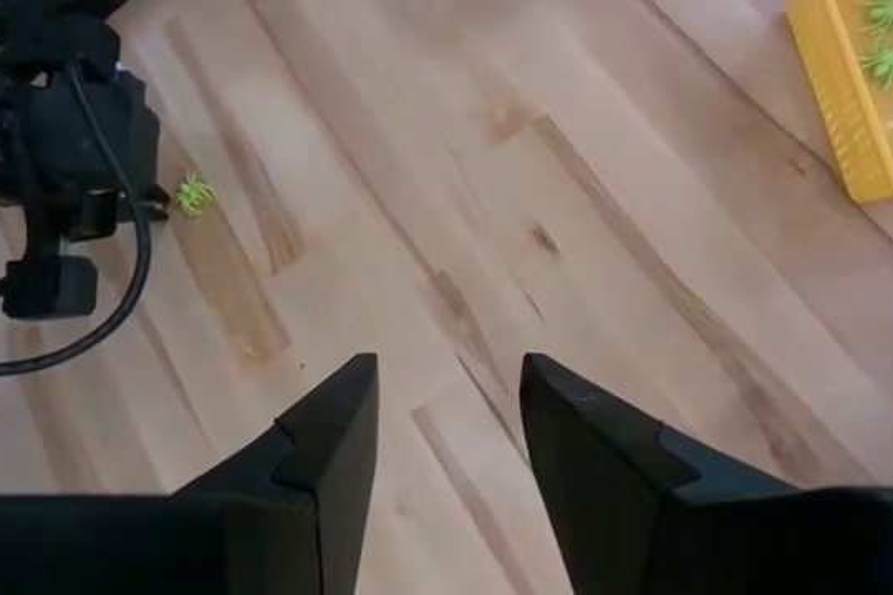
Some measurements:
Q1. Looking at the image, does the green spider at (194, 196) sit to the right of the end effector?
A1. No

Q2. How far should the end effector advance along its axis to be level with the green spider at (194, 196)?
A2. The approach-axis offset between the TCP and the green spider at (194, 196) is 11.9 inches.

